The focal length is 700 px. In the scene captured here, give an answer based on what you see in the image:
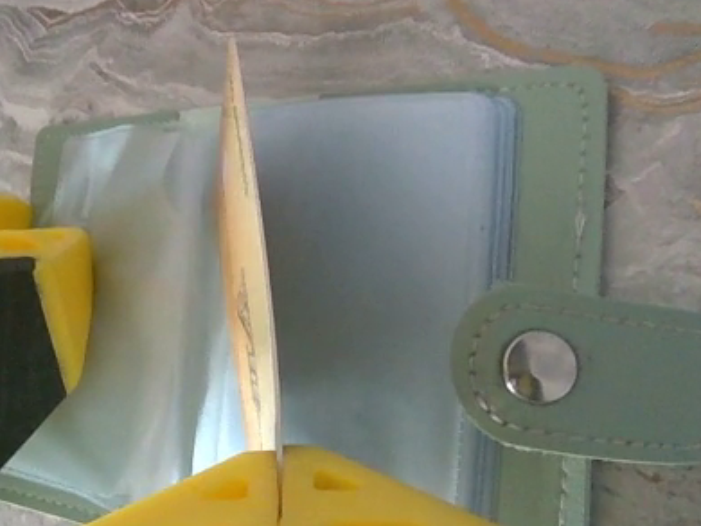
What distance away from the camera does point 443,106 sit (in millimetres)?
143

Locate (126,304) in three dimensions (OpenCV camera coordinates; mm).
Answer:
(-58, 11, 177)

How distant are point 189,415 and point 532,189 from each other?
9.0cm

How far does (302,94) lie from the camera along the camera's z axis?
16.0 cm

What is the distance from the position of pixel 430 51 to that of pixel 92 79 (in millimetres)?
106

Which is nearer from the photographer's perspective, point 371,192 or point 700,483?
point 700,483

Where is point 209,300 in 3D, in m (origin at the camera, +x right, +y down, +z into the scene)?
(-0.033, 0.009, 0.164)

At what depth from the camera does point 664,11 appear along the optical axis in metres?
0.125

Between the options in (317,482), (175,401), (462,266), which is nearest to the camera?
(317,482)

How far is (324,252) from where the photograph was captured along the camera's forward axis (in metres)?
0.153

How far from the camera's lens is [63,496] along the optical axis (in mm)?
180

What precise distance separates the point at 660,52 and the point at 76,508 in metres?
0.166

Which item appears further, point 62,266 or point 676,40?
point 62,266

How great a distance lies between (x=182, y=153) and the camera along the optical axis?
175mm

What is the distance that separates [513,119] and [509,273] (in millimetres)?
29

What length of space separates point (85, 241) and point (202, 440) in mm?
61

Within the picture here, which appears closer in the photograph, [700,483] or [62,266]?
[700,483]

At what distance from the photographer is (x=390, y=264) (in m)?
0.145

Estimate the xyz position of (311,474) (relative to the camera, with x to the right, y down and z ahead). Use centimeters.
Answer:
(-0.5, 2.5, 8.4)

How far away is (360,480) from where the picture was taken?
0.272ft

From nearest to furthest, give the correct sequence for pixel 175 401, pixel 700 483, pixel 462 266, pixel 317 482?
pixel 317 482 → pixel 700 483 → pixel 462 266 → pixel 175 401

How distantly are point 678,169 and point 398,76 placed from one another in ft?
0.186

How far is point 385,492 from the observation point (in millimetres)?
80
